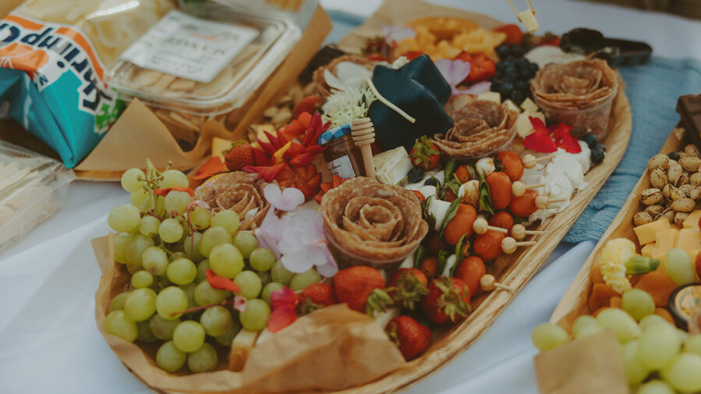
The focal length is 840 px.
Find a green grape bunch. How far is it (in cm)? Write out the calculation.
Location: (184, 270)
Edge pixels: (126, 171), (230, 346)
Size in the image = √((230 - 126)² + (346 - 171)²) = 204 px
Physical size ≈ 15.8 cm
Depth = focal length · physical size / size in the image = 840 · 15.8 / 204 = 65.1 cm
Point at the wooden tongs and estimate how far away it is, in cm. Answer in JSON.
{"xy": [526, 13], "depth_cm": 79.8}
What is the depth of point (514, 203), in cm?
72.7
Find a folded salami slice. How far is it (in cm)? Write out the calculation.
Location: (372, 222)
Edge pixels: (322, 214), (426, 230)
Size in the image = √((426 - 322)² + (230 - 214)²) = 105 px
Physical size ≈ 8.3 cm
Depth = focal length · physical size / size in the image = 840 · 8.3 / 105 = 66.4 cm
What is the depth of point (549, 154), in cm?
77.1
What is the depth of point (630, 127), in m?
0.84
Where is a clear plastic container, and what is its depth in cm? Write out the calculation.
Location: (189, 73)
Edge pixels: (122, 97), (298, 27)
Size in the image = √((298 - 122)² + (97 - 27)²) = 189 px
Physical size ≈ 19.7 cm
Depth = focal length · physical size / size in the image = 840 · 19.7 / 189 = 87.6 cm
